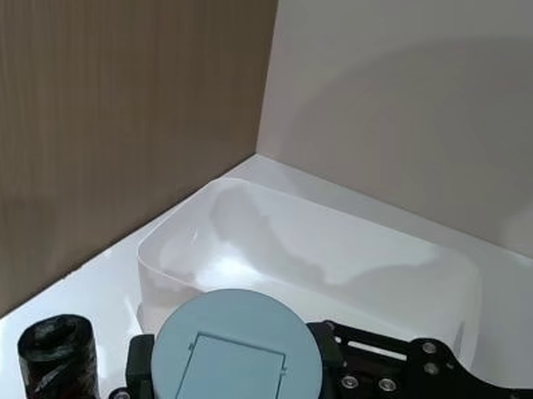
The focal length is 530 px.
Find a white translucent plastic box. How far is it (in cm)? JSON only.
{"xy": [340, 268], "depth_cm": 60.3}
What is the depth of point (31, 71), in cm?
48.3
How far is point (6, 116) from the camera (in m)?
0.478
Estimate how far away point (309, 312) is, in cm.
60.5
